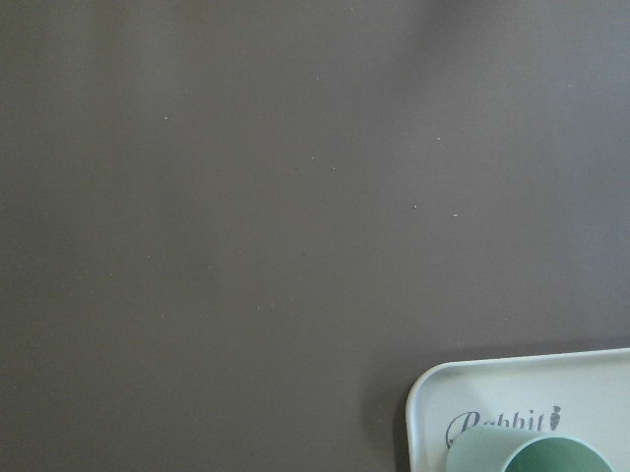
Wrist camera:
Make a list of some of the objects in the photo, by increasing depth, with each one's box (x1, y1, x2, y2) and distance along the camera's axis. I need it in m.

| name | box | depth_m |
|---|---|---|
| green cup | [446, 426, 614, 472] | 0.274 |
| white tray | [407, 348, 630, 472] | 0.330 |

